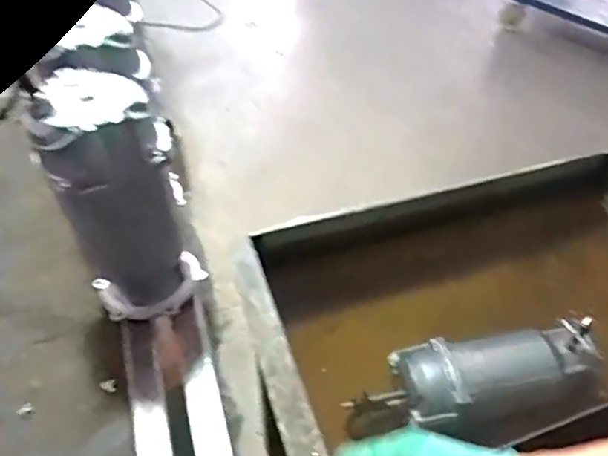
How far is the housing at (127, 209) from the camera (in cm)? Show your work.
Edges: (70, 67), (176, 311)
Actual size ≈ 32.1 cm
Apparent size = √((176 - 70)² + (311 - 67)²) = 266 px
Focal length ≈ 560 px
Depth = focal length × actual size / apparent size = 560 × 32.1 / 266 = 67.6 cm
